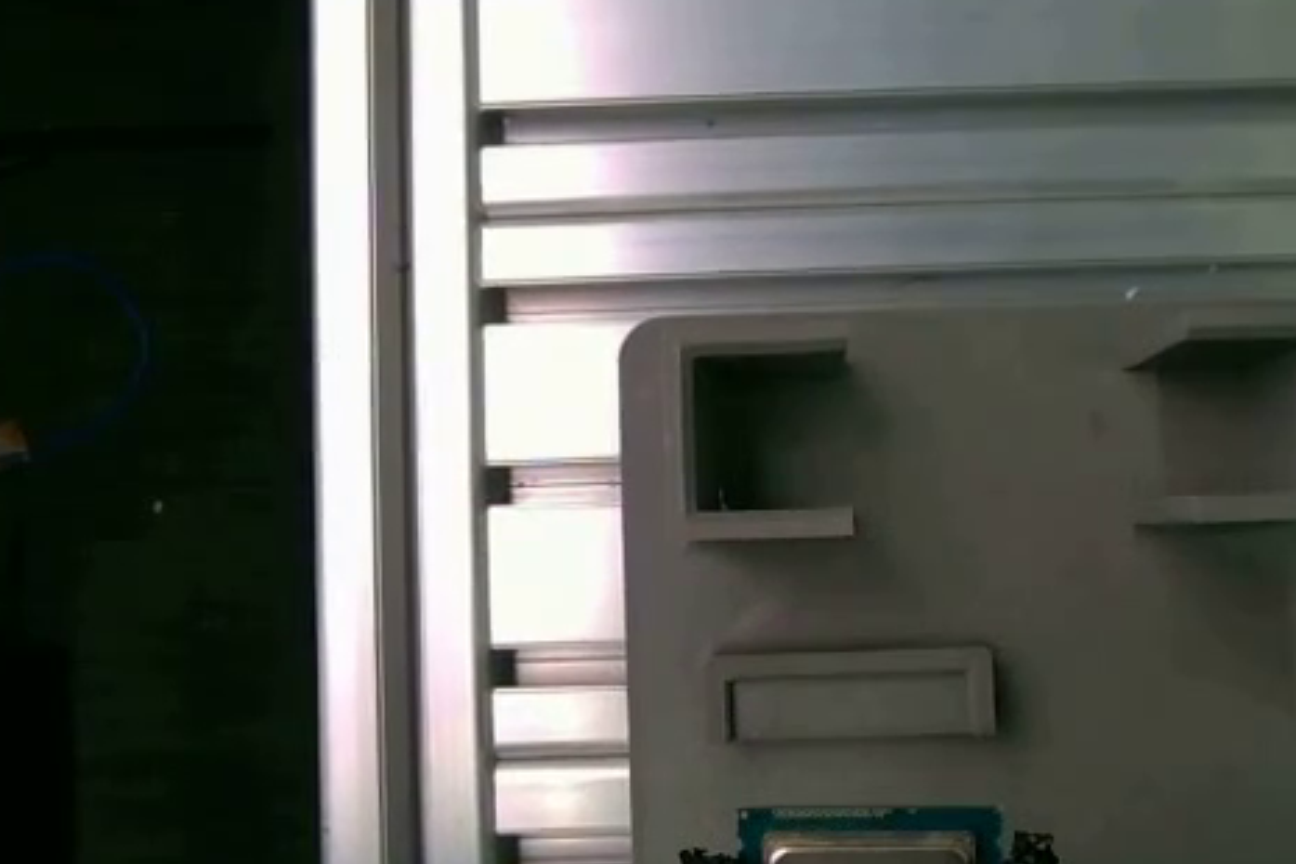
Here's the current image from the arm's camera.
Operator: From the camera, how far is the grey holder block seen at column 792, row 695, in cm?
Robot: about 22.4 centimetres
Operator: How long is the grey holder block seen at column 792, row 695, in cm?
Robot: about 5.6 centimetres
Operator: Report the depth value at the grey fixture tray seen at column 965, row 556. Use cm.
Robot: about 23.4 centimetres
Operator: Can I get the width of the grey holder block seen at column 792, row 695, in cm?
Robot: about 1.7 centimetres
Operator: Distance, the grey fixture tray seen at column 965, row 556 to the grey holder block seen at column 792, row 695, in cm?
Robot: about 4.7 centimetres
